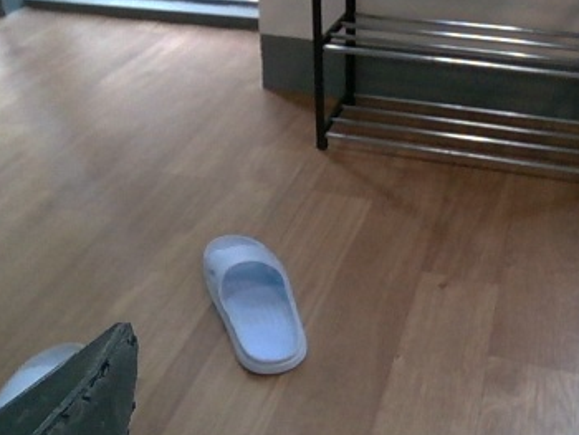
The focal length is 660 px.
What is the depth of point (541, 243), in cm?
97.0
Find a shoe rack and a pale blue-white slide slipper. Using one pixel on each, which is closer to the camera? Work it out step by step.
Shoe rack: pixel (493, 136), depth ~ 127.3 cm
Pale blue-white slide slipper: pixel (247, 280), depth ~ 88.4 cm
Compare the depths: 88.4 < 127.3
Answer: pale blue-white slide slipper
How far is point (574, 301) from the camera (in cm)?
86.2
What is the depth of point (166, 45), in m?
1.661
